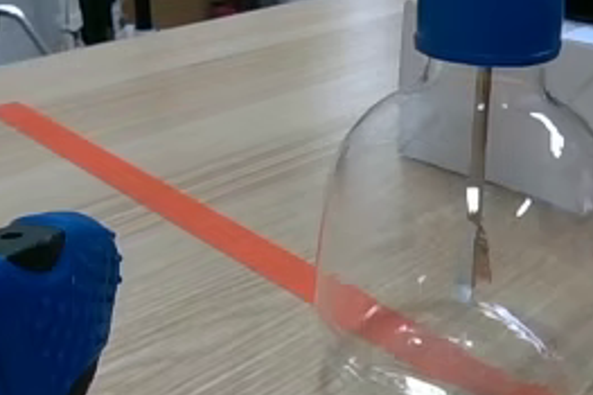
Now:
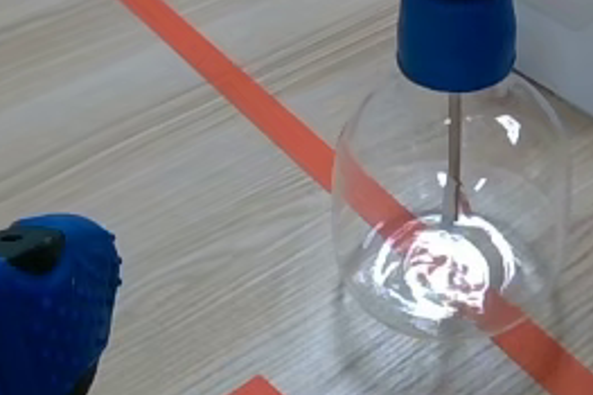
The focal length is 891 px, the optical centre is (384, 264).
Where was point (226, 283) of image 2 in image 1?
[168, 389]
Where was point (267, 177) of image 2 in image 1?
[207, 279]
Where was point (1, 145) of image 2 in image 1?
out of view
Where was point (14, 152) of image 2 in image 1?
out of view
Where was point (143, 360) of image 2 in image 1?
out of view
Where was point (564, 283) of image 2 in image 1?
out of view
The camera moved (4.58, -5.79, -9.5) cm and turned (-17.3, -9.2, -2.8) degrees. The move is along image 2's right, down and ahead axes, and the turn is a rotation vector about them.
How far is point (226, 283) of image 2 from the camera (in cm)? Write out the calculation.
In image 1: (168, 389)
Lens distortion: small
Without the rotation = (168, 389) rotated by (17.3, 9.2, 2.8) degrees = (316, 111)
Disparity in y = 111 - 283 = -172 px
Pixels from centre = 111 - 264 = -153 px
Depth = (focal length · move down - pixels from centre · move ahead) / disparity = (891 · (-5.79) - (-153) · (-9.5)) / (-172) = (-5158.89 - 1453.5) / (-172) = -6612.39 / (-172) = 38.4 cm
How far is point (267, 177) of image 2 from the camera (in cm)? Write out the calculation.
In image 1: (207, 279)
Lens distortion: small
Without the rotation = (207, 279) rotated by (17.3, 9.2, 2.8) degrees = (355, -1)
Disparity in y = -1 - 177 = -178 px
Pixels from centre = -1 - 264 = -265 px
Depth = (focal length · move down - pixels from centre · move ahead) / disparity = (891 · (-5.79) - (-265) · (-9.5)) / (-178) = (-5158.89 - 2517.5) / (-178) = -7676.39 / (-178) = 43.1 cm
